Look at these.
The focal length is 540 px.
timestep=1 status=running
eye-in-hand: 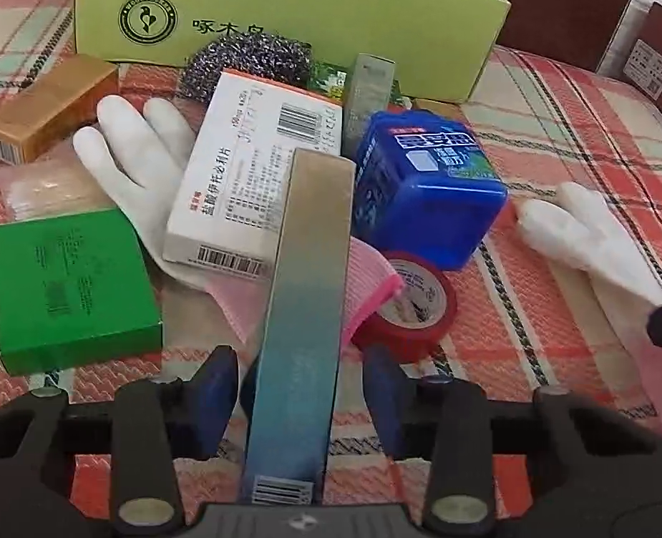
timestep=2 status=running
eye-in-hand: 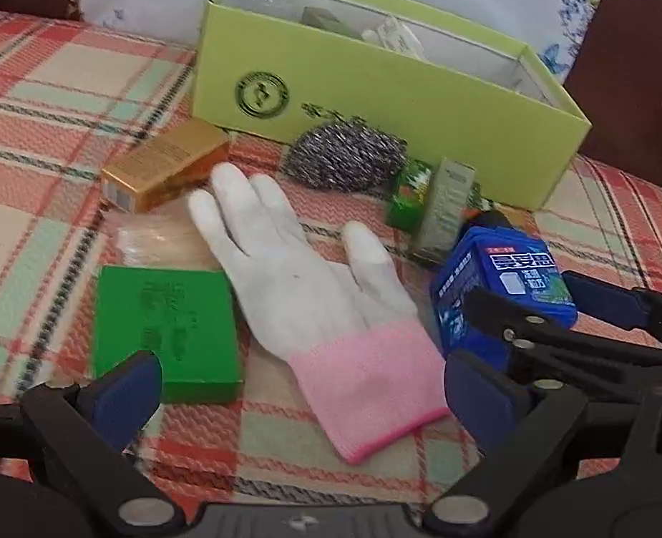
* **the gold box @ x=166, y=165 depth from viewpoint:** 26 cm
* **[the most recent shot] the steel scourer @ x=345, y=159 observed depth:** 31 cm
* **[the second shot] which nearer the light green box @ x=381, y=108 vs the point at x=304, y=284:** The point at x=304, y=284
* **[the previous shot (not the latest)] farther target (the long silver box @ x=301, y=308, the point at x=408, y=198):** The point at x=408, y=198
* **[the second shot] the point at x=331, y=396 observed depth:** 22 cm
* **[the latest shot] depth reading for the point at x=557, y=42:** 43 cm
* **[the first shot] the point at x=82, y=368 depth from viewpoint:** 17 cm
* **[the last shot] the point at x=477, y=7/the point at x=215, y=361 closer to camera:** The point at x=215, y=361
